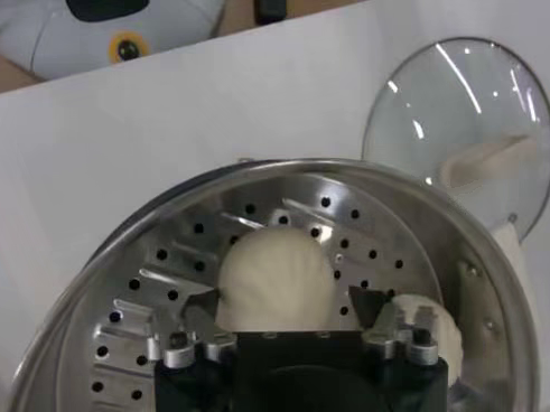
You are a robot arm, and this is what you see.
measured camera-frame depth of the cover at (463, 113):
18.1 inches.
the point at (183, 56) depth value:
14.5 inches.
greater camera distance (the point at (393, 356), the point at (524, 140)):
The point at (524, 140).
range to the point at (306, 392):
4.9 inches.
